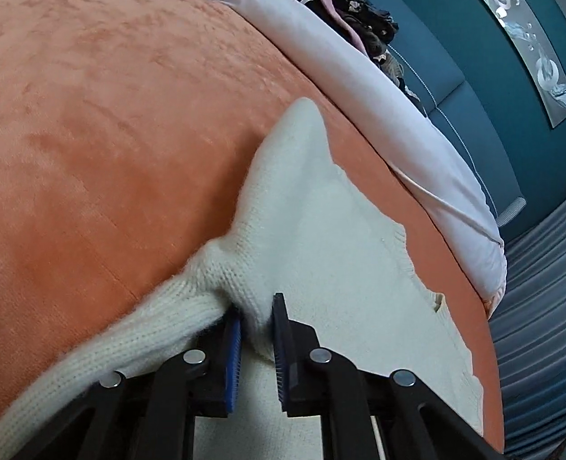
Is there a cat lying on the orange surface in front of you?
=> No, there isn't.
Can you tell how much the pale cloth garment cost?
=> I can't tell what it cost from the photo.
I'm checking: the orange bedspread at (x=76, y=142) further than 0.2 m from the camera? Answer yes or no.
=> No.
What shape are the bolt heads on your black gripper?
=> The bolt heads are round.
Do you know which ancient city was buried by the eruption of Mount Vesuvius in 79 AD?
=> Pompeii
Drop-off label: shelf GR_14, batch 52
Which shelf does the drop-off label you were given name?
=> The label names shelf GR_14.
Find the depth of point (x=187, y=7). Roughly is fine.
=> 0.31 m.
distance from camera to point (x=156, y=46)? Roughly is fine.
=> 0.18 m.
